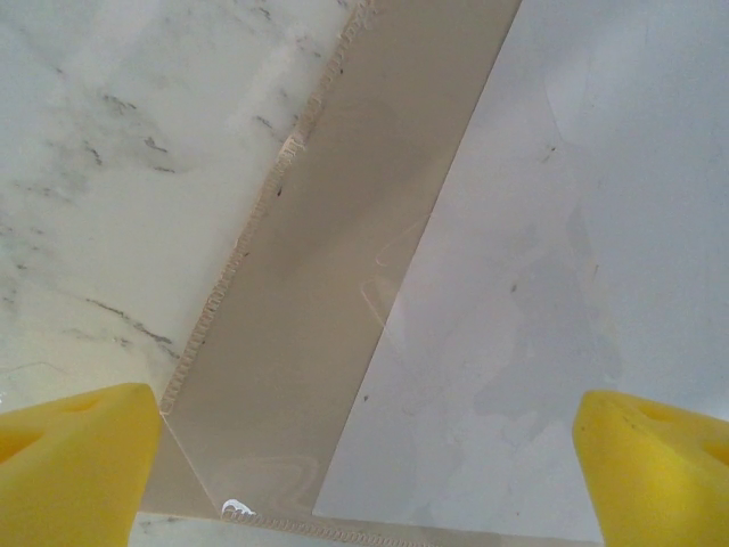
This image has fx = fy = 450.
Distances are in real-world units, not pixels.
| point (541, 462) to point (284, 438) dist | 4 in. |
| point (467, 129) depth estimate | 5 in. |
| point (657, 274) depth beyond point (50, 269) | 3 in. |
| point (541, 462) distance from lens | 6 in. |
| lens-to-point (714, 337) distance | 8 in. |
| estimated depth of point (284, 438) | 5 in. |
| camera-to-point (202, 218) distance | 4 in. |
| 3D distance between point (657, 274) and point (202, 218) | 6 in. |
